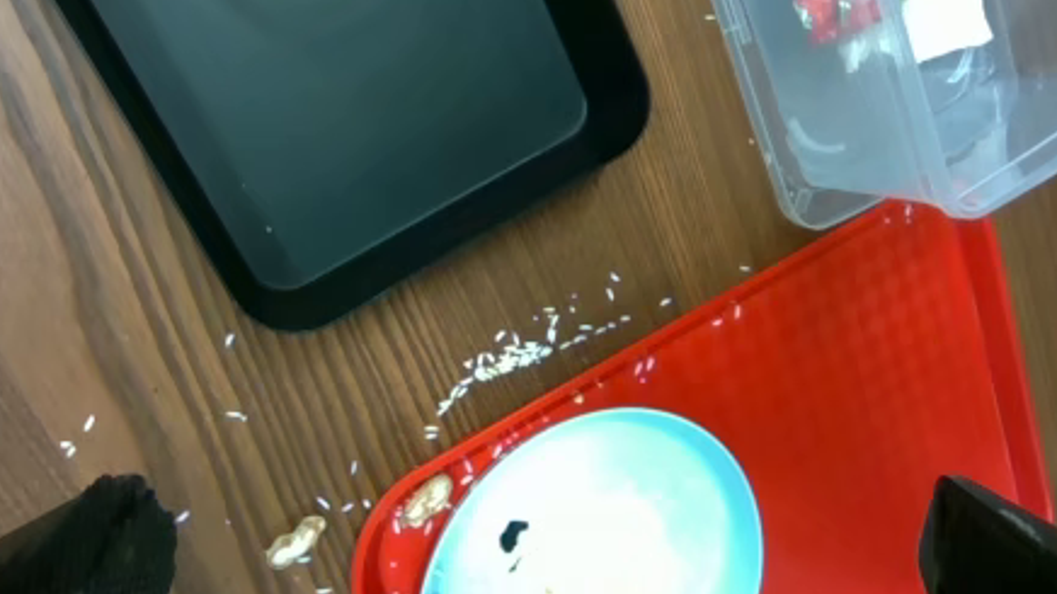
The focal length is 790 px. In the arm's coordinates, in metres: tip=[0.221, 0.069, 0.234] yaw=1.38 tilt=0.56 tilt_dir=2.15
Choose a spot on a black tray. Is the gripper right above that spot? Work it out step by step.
Black tray: pixel (444, 95)
Where the gripper would land: (293, 277)
Offset right in the picture ~ 0.064 m
Offset up in the picture ~ 0.076 m
Picture right, in the arm's axes = (cos(yaw), sin(yaw)) = (cos(1.38), sin(1.38)) = (0.190, 0.982)
Picture up, in the arm's axes = (-sin(yaw), cos(yaw)) = (-0.982, 0.190)
Move = offset right * picture right + offset up * picture up = 0.064 * (0.190, 0.982) + 0.076 * (-0.982, 0.190) = (-0.062, 0.077) m
New position = tip + move = (0.221, 0.069) + (-0.062, 0.077) = (0.159, 0.146) m
Distance to move = sqrt((-0.062)**2 + 0.077**2) = 0.099 m
Lined up (within 0.02 m)? 0.099 >= 0.02, so no
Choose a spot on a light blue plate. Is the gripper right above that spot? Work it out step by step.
Light blue plate: pixel (624, 483)
Where the gripper would land: (293, 277)
Offset right in the picture ~ 0.152 m
Offset up in the picture ~ -0.107 m
Picture right, in the arm's axes = (cos(yaw), sin(yaw)) = (cos(1.38), sin(1.38)) = (0.190, 0.982)
Picture up, in the arm's axes = (-sin(yaw), cos(yaw)) = (-0.982, 0.190)
Move = offset right * picture right + offset up * picture up = 0.152 * (0.190, 0.982) + (-0.107) * (-0.982, 0.190) = (0.134, 0.129) m
New position = tip + move = (0.221, 0.069) + (0.134, 0.129) = (0.355, 0.198) m
Distance to move = sqrt(0.134**2 + 0.129**2) = 0.186 m
Lined up (within 0.02 m)? 0.186 >= 0.02, so no
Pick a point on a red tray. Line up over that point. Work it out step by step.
Red tray: pixel (844, 369)
Where the gripper would land: (293, 277)
Offset right in the picture ~ 0.299 m
Offset up in the picture ~ -0.066 m
Picture right, in the arm's axes = (cos(yaw), sin(yaw)) = (cos(1.38), sin(1.38)) = (0.190, 0.982)
Picture up, in the arm's axes = (-sin(yaw), cos(yaw)) = (-0.982, 0.190)
Move = offset right * picture right + offset up * picture up = 0.299 * (0.190, 0.982) + (-0.066) * (-0.982, 0.190) = (0.122, 0.281) m
New position = tip + move = (0.221, 0.069) + (0.122, 0.281) = (0.343, 0.350) m
Distance to move = sqrt(0.122**2 + 0.281**2) = 0.306 m
Lined up before the move (within 0.02 m)? 0.306 >= 0.02, so no
